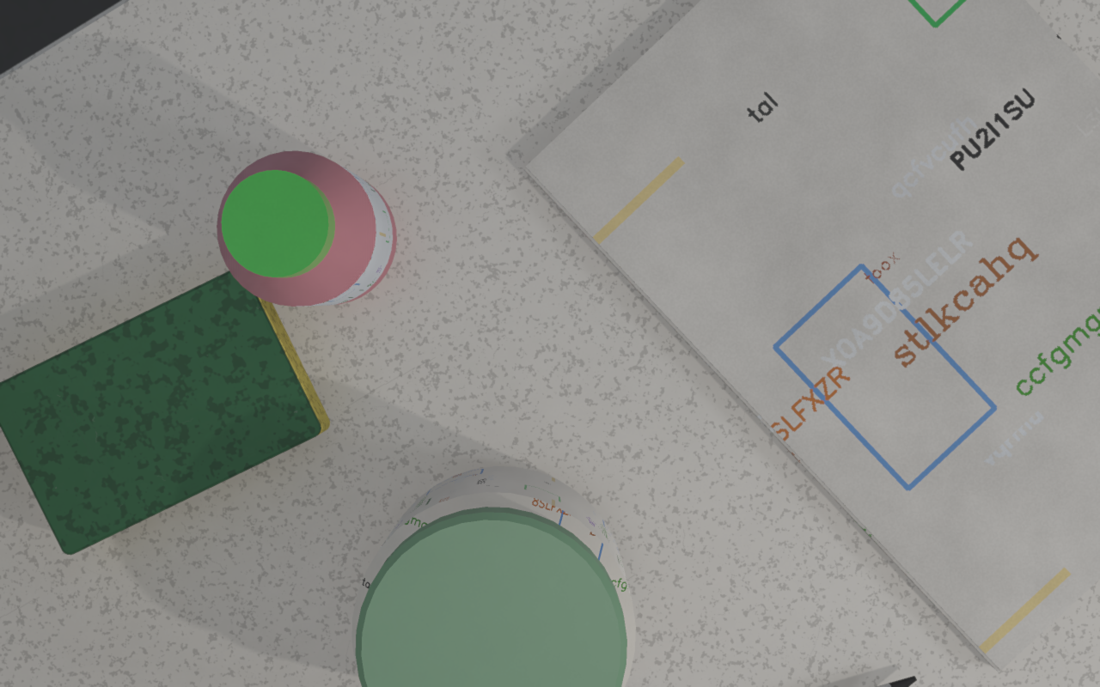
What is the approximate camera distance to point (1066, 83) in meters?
0.52

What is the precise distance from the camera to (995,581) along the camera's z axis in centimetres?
52.3

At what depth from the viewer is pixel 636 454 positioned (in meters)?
0.53

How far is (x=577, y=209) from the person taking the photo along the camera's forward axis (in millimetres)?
519

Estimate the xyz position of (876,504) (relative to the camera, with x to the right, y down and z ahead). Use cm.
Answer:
(11.2, 5.5, 52.2)

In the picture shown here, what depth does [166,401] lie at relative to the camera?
19.82 inches

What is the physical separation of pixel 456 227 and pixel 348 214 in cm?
8.7

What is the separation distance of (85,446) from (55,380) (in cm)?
2.4

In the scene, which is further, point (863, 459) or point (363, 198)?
point (863, 459)

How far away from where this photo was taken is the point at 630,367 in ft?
1.74

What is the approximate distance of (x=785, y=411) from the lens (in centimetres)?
52.1

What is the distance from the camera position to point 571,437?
0.53m

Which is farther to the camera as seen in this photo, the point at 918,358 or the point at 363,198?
the point at 918,358

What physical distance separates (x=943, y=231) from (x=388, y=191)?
19.1 cm

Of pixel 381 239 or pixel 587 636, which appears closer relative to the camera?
pixel 587 636

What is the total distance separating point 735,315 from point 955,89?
107 millimetres

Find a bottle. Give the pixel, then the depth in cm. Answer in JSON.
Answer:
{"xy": [305, 231], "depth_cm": 42.5}

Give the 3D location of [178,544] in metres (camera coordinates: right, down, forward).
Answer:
(-0.130, 0.071, 0.532)
